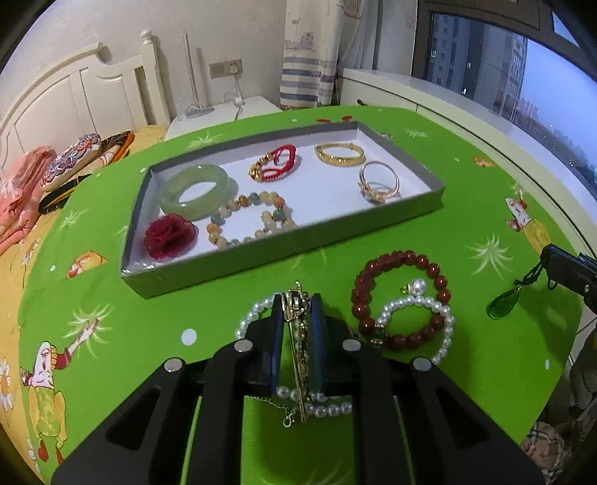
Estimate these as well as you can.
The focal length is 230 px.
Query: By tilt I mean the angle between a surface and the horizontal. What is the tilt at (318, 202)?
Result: about 0 degrees
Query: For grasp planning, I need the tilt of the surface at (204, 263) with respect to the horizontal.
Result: about 89 degrees
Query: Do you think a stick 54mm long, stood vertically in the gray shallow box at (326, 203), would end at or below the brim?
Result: no
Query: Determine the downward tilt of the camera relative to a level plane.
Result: about 50 degrees
